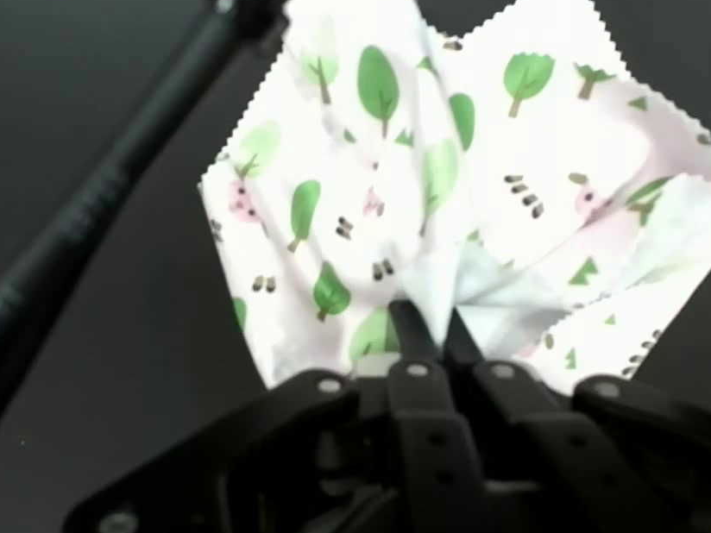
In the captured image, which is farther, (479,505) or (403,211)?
(403,211)

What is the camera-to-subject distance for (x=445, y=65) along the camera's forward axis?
0.599 feet

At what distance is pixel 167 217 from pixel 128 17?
0.062 meters

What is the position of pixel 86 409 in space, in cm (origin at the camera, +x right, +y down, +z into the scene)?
(-9.7, 5.2, 22.2)

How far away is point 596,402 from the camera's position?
120 millimetres

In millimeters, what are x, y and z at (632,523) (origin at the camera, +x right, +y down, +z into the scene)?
(34, 32, 80)

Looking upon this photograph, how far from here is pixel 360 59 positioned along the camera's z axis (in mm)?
177

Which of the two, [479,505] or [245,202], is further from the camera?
[245,202]

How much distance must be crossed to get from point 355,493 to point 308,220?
79 mm

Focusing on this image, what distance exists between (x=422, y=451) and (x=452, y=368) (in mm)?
46

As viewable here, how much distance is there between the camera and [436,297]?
0.156 m

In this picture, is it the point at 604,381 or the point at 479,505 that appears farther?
the point at 604,381

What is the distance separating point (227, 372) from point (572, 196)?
0.411ft

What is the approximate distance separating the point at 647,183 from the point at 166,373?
0.163 meters

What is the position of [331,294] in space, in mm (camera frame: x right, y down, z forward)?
(-7, 8, 174)

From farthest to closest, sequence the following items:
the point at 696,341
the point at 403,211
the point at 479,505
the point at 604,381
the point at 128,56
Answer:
the point at 696,341
the point at 128,56
the point at 403,211
the point at 604,381
the point at 479,505

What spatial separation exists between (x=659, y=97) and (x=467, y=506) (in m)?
0.146

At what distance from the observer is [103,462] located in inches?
8.97

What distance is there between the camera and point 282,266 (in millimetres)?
180

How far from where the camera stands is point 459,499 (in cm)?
8.4

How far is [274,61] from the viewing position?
0.620ft

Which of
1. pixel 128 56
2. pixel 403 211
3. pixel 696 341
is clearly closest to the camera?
pixel 403 211

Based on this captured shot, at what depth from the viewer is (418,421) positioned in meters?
0.104
